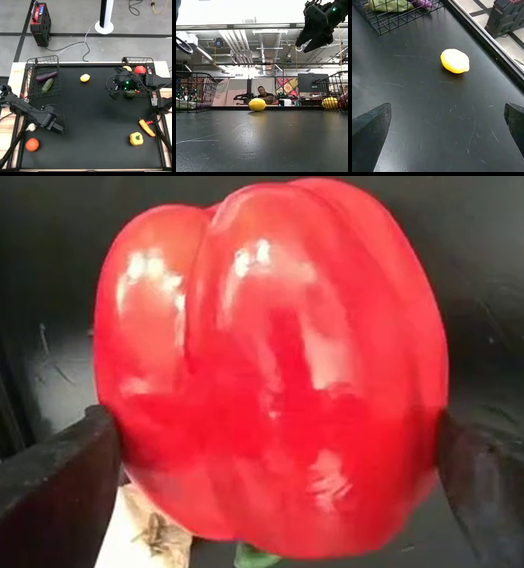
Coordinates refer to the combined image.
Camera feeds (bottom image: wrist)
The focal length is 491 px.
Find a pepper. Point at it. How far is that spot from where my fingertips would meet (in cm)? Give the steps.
Where the fingertips would meet: pixel (282, 428), depth ≈ 11.0 cm
Pepper: pixel (269, 369), depth ≈ 9.1 cm
Ahead = object depth − fingertip depth = 9.1 − 11.0 = -1.9 cm
Right of the fingertips ≈ -0.4 cm
Down from the fingertips ≈ -1.4 cm
Straight-line distance = √(ahead² + right² + down²) = √((-1.9)² + (-0.4)² + (-1.4)²) = 2.4 cm
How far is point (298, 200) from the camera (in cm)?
9.4
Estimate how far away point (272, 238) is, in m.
0.090
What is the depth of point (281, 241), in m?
0.090
